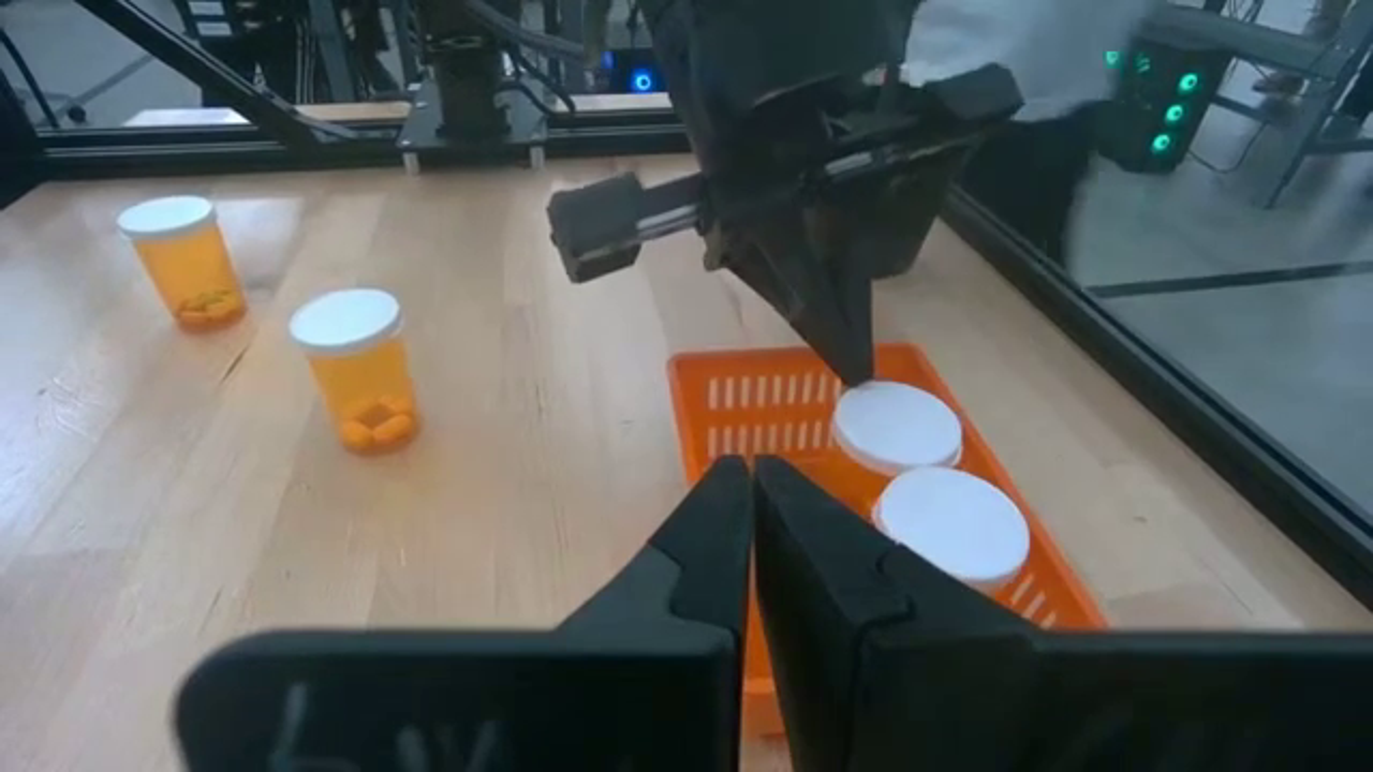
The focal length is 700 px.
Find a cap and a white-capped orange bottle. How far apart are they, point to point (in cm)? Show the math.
Cap: at (159, 217), depth ≈ 36.6 cm
White-capped orange bottle: at (346, 324), depth ≈ 30.0 cm
Difference across the image ≈ 14.7 cm
Depth difference = 36.6 - 30.0 = 6.6 cm
Total distance = sqrt(difference across the image^2 + depth difference^2) = sqrt(14.7^2 + 6.6^2) = 16.1 cm
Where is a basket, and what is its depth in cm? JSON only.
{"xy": [756, 395], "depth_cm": 30.8}
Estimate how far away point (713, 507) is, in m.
0.086
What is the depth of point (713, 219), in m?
0.269
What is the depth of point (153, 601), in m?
0.259
